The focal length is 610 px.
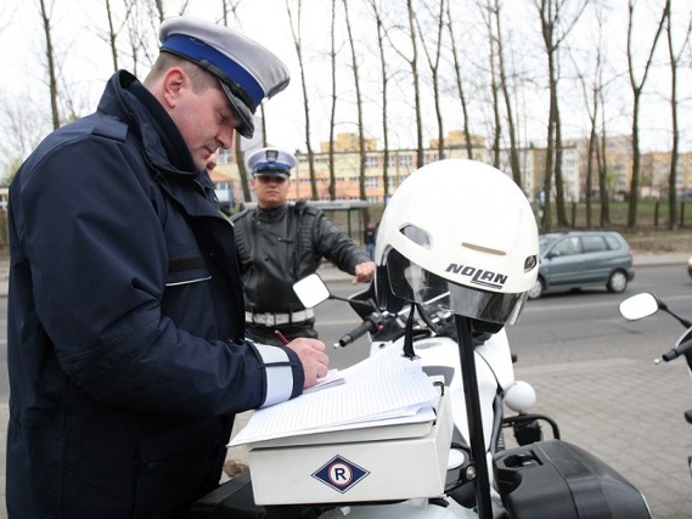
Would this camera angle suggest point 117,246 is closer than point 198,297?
Yes

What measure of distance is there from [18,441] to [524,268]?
1271 millimetres

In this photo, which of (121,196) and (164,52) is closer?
(121,196)

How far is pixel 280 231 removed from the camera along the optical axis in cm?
389

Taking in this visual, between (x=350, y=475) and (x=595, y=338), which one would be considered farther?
(x=595, y=338)

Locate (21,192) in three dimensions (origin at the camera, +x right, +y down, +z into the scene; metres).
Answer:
(-0.68, -0.14, 1.26)

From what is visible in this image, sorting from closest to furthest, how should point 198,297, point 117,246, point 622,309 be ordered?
point 117,246
point 198,297
point 622,309

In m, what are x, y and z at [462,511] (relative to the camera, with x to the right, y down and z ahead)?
(0.31, 0.67, 1.62)

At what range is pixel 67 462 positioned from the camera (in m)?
1.35

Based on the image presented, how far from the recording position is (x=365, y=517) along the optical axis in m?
1.47

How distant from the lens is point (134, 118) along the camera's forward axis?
145 centimetres

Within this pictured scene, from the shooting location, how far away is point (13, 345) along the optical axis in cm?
143

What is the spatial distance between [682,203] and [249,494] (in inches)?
1447

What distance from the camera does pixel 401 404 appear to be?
1.23 meters

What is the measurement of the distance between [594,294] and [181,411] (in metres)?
13.9

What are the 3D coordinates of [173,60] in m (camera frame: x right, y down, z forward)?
(-0.44, -0.51, 1.54)

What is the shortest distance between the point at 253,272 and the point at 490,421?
6.30ft

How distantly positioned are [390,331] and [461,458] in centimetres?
104

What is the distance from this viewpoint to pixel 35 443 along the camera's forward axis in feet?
4.48

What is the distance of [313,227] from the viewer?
390 centimetres

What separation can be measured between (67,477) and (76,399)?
0.18m

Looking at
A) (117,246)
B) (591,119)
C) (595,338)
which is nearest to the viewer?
(117,246)

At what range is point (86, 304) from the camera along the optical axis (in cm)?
117
